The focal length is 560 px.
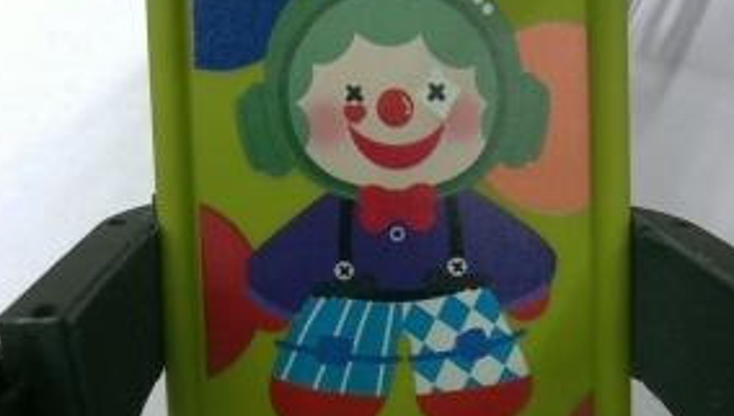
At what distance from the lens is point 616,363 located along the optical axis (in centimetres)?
8.5

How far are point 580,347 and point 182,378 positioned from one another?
59 millimetres

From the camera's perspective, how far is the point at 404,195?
0.267 ft

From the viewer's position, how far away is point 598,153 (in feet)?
0.270

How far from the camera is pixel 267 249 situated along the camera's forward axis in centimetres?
8.1

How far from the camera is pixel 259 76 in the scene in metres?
0.079

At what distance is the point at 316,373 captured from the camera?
0.270 feet

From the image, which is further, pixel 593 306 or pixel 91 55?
pixel 91 55

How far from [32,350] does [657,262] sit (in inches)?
3.17

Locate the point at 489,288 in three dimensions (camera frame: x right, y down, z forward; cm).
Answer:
(1.8, 1.2, 8.3)

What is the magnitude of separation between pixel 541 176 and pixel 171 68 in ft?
0.181

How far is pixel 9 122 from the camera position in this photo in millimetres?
258

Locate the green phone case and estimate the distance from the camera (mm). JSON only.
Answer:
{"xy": [391, 197], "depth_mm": 81}

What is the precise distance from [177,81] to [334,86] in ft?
0.073

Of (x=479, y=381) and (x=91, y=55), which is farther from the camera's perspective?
(x=91, y=55)

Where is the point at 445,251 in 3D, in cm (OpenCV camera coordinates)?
(1.1, 0.6, 8.2)

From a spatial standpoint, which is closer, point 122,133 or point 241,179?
point 241,179

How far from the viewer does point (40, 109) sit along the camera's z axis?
261mm
